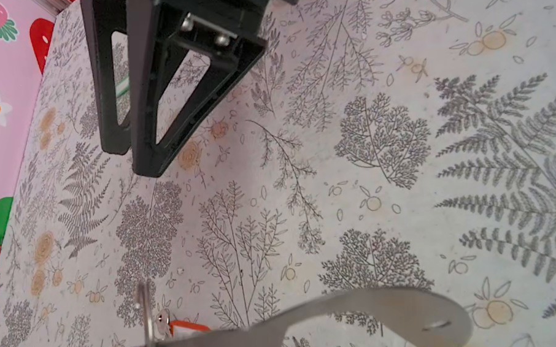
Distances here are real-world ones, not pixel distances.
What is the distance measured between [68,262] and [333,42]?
355 mm

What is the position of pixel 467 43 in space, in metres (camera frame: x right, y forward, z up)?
(0.119, 0.318, 0.083)

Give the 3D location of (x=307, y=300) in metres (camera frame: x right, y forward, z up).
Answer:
(0.014, 0.305, -0.079)

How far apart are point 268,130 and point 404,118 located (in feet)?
0.344

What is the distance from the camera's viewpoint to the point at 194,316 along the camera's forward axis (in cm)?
34.1

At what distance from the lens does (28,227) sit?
505mm

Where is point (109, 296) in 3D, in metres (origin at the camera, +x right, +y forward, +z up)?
(-0.167, 0.390, -0.116)

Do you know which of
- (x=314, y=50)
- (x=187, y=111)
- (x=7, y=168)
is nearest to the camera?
(x=187, y=111)

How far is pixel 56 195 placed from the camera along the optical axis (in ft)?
1.633

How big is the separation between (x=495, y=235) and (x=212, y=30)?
19.2 centimetres

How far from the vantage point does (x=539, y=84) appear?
291 millimetres

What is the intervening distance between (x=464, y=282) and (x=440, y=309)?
0.019 metres

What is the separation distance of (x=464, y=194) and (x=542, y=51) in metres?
0.092

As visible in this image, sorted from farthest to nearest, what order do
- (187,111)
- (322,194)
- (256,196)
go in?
(256,196)
(322,194)
(187,111)

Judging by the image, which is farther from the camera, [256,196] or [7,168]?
[7,168]

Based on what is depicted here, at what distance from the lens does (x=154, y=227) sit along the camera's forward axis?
0.393m

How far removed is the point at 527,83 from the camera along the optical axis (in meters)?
0.294

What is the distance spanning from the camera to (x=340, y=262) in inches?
11.98

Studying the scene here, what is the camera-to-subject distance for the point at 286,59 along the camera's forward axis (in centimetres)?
38.7

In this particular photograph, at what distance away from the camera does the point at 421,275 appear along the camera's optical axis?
0.282 metres

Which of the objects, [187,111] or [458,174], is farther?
[458,174]

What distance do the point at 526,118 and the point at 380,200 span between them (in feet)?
0.291

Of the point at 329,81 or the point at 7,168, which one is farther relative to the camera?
the point at 7,168
